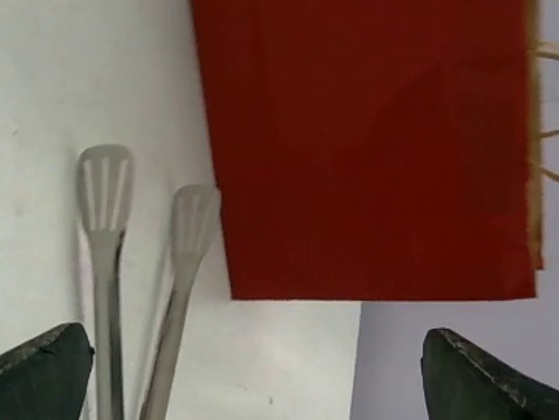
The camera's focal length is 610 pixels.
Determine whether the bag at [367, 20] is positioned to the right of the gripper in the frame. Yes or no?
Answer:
Yes.
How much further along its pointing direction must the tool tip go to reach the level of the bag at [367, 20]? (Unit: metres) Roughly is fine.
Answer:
0.34 m.
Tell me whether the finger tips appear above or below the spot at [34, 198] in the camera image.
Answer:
Below.
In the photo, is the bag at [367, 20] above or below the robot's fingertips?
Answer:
Above.
